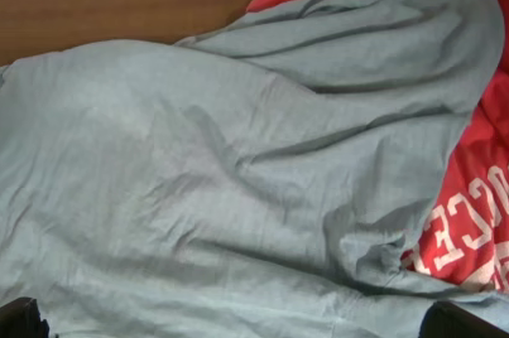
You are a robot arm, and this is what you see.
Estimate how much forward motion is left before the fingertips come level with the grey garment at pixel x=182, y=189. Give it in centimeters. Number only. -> 28.5
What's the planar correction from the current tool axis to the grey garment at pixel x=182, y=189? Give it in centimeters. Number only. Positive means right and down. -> -5.0, 11.1
